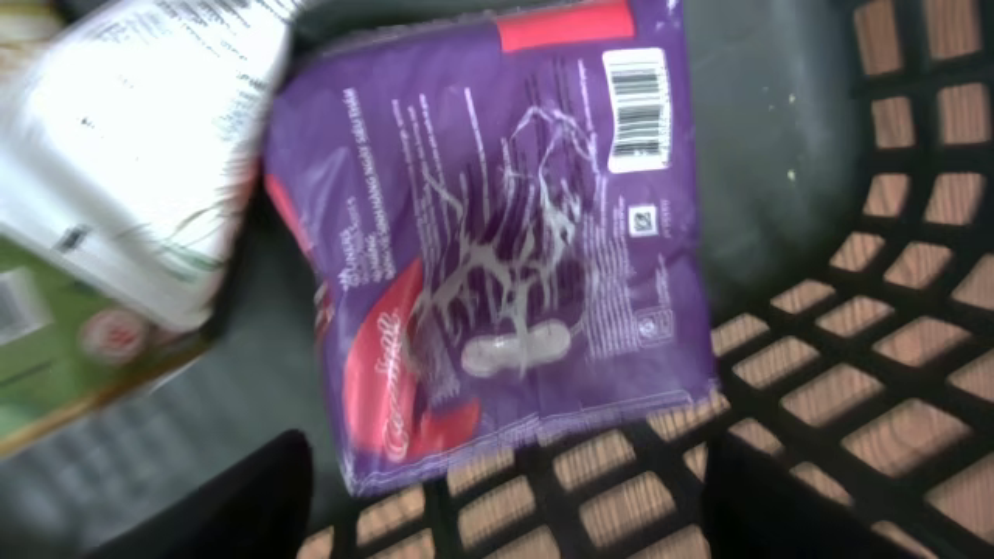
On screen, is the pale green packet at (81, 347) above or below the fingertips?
above

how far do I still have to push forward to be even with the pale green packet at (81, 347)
3.6cm

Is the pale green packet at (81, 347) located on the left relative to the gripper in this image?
yes

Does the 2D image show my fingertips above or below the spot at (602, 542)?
above

